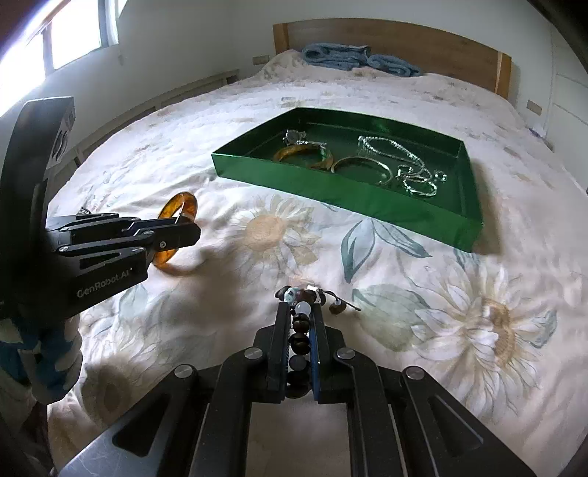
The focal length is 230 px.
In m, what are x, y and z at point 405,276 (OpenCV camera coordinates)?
(0.077, 0.019, 0.153)

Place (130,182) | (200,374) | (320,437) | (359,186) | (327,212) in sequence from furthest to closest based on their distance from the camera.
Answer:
(130,182) → (327,212) → (359,186) → (320,437) → (200,374)

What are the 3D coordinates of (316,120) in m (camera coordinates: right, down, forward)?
(0.031, -0.235, 0.364)

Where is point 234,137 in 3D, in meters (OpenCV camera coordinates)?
(-0.115, -0.201, 0.355)

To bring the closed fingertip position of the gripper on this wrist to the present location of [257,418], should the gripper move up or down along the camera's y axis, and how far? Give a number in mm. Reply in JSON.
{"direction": "down", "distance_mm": 58}

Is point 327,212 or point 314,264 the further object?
point 327,212

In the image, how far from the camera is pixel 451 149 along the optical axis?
27.4 centimetres

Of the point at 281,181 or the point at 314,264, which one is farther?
the point at 281,181

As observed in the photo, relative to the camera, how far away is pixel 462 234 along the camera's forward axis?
15.5cm

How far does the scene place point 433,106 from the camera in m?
0.529

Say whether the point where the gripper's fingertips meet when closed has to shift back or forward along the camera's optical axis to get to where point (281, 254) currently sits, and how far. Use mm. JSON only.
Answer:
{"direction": "forward", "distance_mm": 45}

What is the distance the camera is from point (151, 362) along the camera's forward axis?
124mm

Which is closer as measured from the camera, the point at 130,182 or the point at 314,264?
the point at 314,264

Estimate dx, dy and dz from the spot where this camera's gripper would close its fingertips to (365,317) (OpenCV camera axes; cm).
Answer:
(4.1, 0.6, 0.7)

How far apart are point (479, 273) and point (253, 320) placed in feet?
0.593

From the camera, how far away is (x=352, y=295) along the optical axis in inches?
5.81

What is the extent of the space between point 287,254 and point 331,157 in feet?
0.480

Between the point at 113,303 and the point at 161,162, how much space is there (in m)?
0.292

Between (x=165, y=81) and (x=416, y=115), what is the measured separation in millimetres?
1619

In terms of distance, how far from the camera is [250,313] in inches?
5.66

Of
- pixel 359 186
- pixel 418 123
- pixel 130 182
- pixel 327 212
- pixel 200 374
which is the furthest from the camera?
pixel 418 123

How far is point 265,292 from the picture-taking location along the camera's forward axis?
0.154 metres

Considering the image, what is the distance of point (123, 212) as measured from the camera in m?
0.247

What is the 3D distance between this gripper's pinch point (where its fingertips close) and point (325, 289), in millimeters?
31

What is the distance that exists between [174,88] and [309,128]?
1551 mm

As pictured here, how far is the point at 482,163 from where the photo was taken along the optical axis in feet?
0.853

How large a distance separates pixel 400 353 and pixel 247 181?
0.744ft
